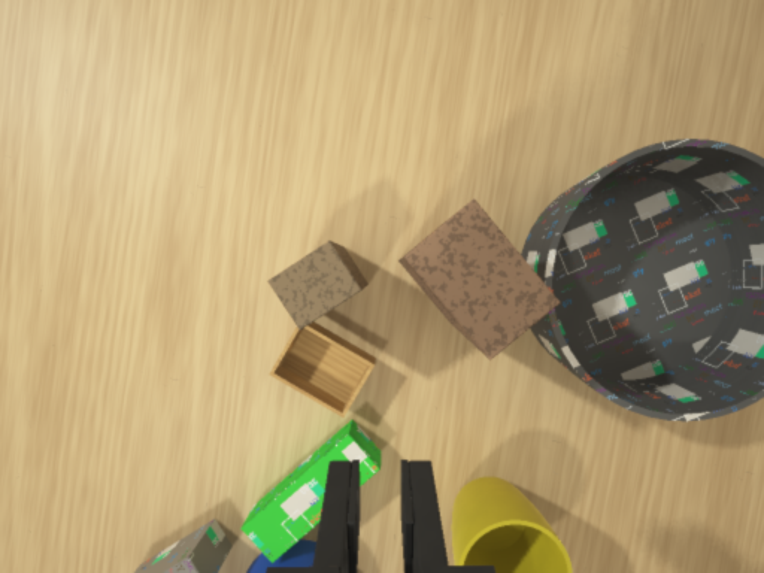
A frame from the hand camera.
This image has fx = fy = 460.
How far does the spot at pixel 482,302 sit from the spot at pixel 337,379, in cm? 18.8
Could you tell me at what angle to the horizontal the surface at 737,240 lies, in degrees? 86
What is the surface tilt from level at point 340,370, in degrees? 0
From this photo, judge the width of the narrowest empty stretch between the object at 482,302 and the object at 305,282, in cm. 3.1
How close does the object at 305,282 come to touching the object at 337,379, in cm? 0.8
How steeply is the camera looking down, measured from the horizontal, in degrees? 87
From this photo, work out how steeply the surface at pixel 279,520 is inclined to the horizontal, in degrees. 0
